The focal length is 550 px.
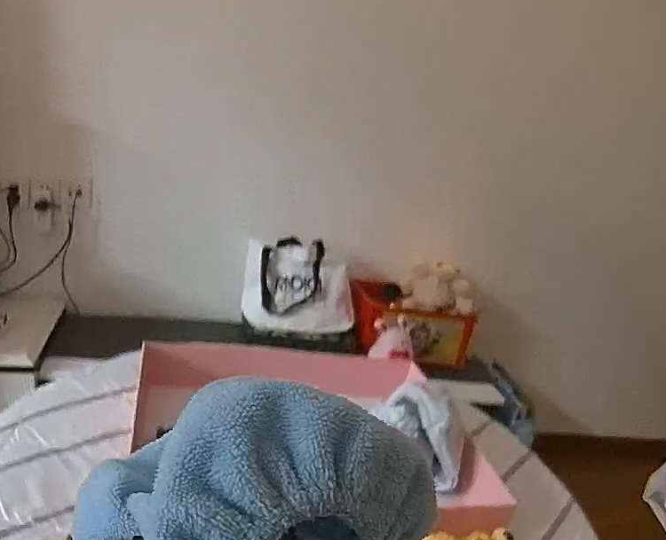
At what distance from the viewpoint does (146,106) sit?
187.1cm

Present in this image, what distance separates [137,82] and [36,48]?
378mm

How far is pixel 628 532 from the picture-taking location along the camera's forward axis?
204.3 cm

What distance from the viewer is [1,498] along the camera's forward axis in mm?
406

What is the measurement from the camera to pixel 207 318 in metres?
2.070

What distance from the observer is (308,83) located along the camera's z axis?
2.000m

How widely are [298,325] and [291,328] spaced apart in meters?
0.027

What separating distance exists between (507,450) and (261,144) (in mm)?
1554

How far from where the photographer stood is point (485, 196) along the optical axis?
228.9cm

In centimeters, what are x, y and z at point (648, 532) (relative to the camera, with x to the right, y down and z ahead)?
(147.3, 100.5, 206.2)

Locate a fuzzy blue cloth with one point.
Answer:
(263, 500)

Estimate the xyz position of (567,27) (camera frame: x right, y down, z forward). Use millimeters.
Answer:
(1045, -1090, 2156)

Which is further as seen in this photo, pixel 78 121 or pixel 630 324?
pixel 630 324

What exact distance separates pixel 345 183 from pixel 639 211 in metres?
1.483

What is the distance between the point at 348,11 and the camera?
195.5cm

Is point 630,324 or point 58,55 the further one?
point 630,324

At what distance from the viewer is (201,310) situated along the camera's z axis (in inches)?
82.69
